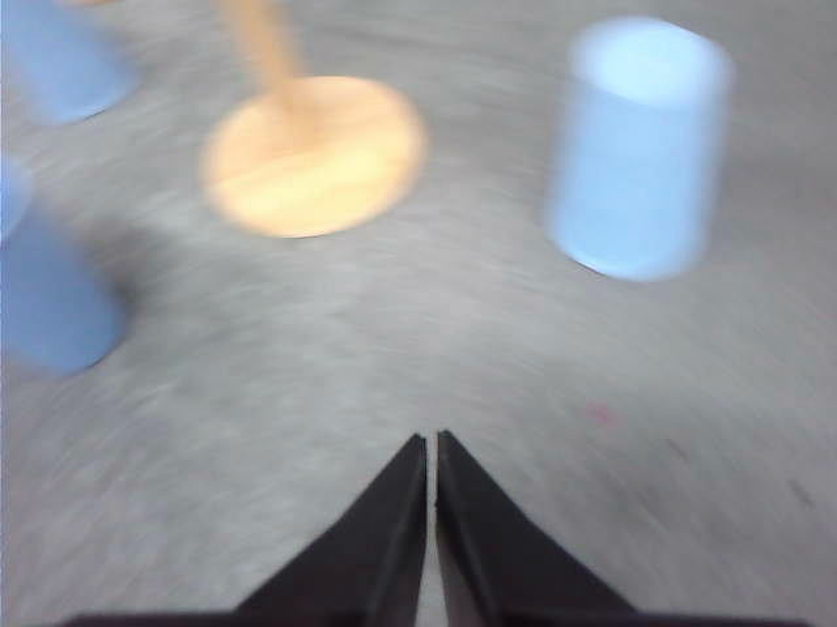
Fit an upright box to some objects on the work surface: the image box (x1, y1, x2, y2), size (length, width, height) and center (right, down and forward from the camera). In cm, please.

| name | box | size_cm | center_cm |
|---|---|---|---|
| blue cup | [545, 17, 732, 281] | [23.4, 10.5, 10.9] | [14.0, -14.6, 34.5] |

